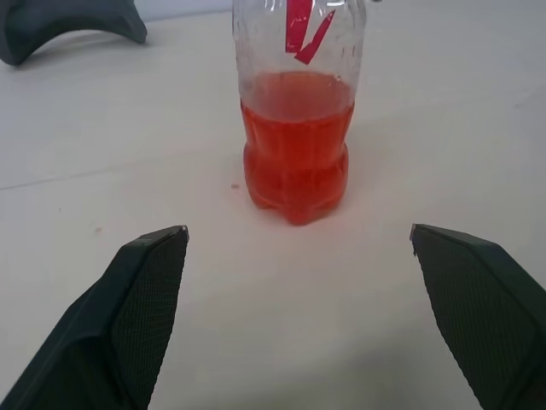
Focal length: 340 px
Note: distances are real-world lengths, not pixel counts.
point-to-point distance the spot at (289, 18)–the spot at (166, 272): 0.11 m
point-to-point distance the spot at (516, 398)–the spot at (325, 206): 0.14 m
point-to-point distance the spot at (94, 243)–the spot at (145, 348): 0.16 m
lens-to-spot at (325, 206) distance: 0.20 m
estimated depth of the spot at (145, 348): 0.07 m
